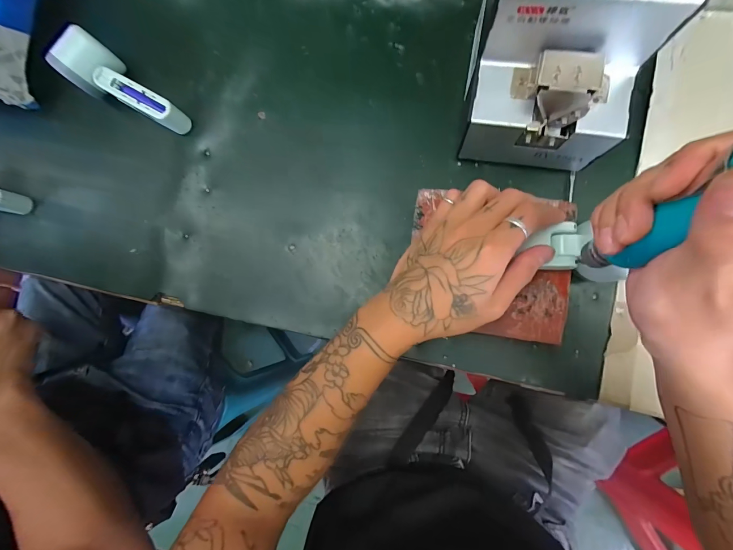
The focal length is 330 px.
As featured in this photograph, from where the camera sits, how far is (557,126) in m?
0.27

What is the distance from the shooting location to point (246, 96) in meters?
0.40

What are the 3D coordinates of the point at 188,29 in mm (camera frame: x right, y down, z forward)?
(-223, -306, 412)

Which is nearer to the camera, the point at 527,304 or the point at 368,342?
the point at 368,342

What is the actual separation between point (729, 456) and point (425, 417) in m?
0.32

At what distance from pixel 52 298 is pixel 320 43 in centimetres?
65.0

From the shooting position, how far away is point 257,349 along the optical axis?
1167 mm

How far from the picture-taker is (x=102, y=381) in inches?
21.43

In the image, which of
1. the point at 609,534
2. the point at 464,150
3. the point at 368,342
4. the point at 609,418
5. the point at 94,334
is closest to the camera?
the point at 368,342

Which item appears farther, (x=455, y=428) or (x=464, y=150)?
(x=455, y=428)

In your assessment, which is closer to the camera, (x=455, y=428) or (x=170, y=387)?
(x=455, y=428)

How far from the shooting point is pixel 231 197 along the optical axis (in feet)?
1.29

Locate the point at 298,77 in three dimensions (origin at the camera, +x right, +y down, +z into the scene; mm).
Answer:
(-80, -233, 389)

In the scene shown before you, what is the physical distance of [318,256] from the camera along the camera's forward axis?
369 mm

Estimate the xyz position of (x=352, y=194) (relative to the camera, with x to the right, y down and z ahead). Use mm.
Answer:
(-16, -90, 371)

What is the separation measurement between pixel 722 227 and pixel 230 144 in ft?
1.41

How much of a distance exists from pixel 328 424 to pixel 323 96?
353 millimetres

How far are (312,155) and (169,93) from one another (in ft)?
0.67

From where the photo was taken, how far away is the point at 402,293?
0.27 meters

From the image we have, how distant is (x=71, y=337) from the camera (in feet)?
2.06

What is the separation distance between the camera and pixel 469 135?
0.34m

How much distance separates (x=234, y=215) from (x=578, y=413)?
0.52 metres

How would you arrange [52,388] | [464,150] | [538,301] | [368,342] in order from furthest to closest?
[52,388], [464,150], [538,301], [368,342]
